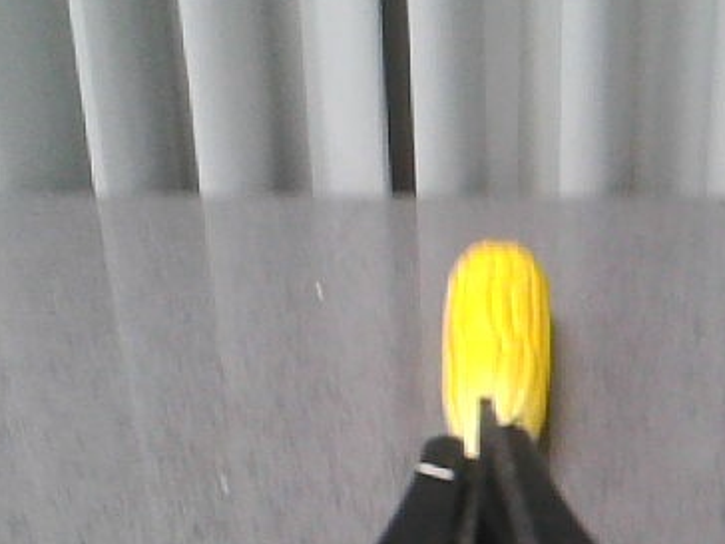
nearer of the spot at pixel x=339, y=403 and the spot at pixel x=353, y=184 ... The spot at pixel x=339, y=403
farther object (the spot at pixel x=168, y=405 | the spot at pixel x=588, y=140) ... The spot at pixel x=588, y=140
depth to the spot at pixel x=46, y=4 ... 31.1 in
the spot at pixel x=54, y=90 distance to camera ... 32.0 in
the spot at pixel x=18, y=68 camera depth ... 31.5 in
